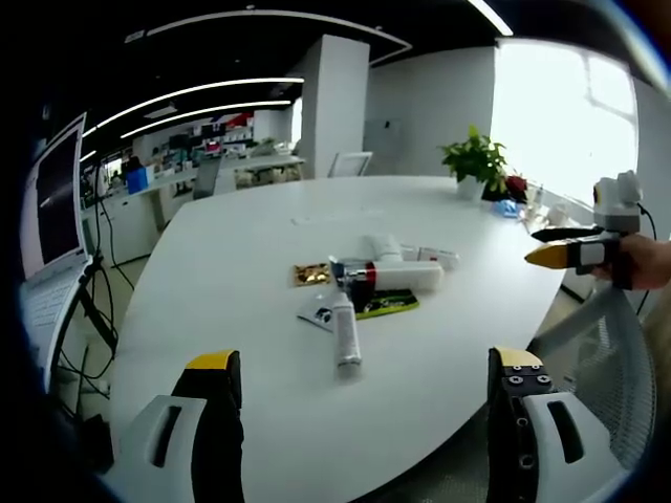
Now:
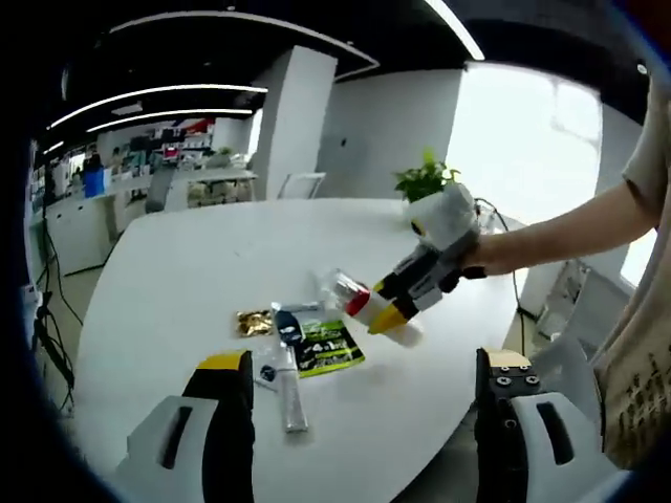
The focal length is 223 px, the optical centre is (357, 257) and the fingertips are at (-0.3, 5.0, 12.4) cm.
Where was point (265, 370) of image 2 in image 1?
[322, 312]
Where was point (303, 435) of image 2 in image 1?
[355, 369]
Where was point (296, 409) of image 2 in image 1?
[350, 344]
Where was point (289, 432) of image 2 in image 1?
[342, 364]
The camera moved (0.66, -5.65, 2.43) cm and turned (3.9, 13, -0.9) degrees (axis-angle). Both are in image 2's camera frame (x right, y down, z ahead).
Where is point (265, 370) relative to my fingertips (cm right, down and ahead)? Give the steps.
In image 1: (322, 312)
Lens distortion: too large to triangulate
Estimated depth ≈ 25.6 cm
Right of the camera ≈ -12.5 cm
Down from the camera ≈ 15.4 cm
Offset = (right, down, depth) - fingertips = (-12.5, 15.4, 25.6) - (-0.3, 5.0, 12.4) = (-12.2, 10.4, 13.2) cm
Is that point where the fingertips would close? no
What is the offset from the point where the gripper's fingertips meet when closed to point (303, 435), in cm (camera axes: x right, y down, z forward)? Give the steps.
In image 1: (355, 369)
Lens distortion: too large to triangulate
Estimated depth ≈ 18.6 cm
Right of the camera ≈ -6.1 cm
Down from the camera ≈ 20.2 cm
Offset = (right, down, depth) - fingertips = (-6.1, 20.2, 18.6) - (-0.3, 5.0, 12.4) = (-5.8, 15.2, 6.2) cm
Is that point where the fingertips would close? no
